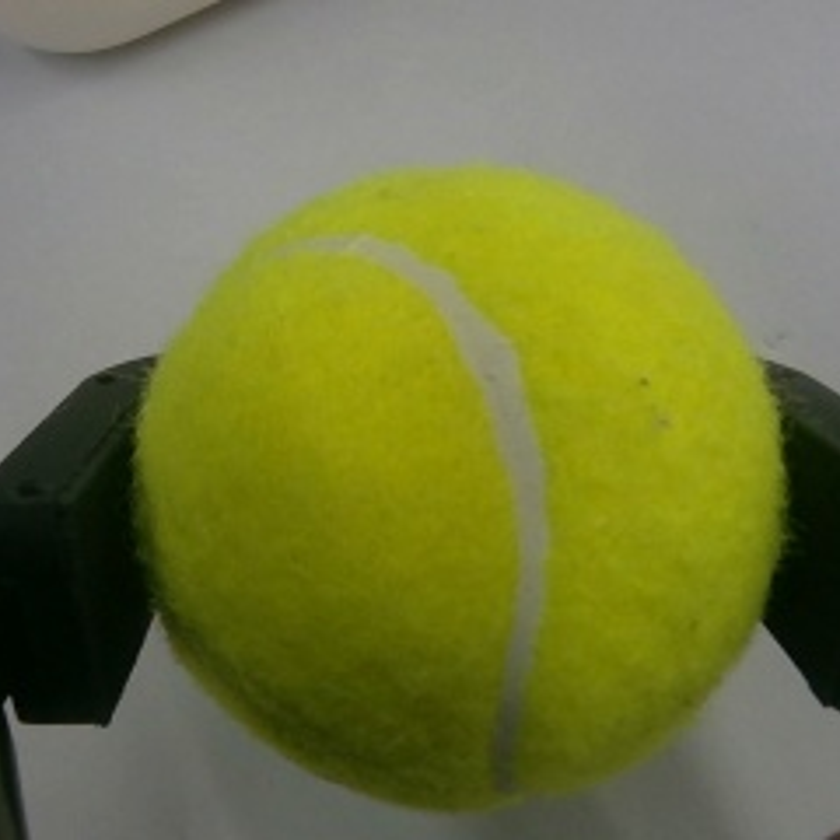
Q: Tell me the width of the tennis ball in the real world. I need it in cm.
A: 6.0 centimetres
